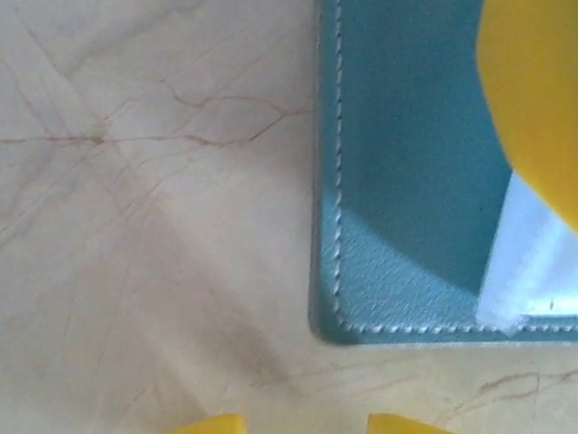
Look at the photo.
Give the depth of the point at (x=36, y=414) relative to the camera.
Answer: 0.095 metres.
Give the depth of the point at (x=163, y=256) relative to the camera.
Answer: 0.104 metres.
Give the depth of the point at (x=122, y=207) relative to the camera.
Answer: 0.106 metres.
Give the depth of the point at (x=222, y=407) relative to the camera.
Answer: 0.096 metres.
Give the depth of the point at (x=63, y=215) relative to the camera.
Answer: 0.105 metres.
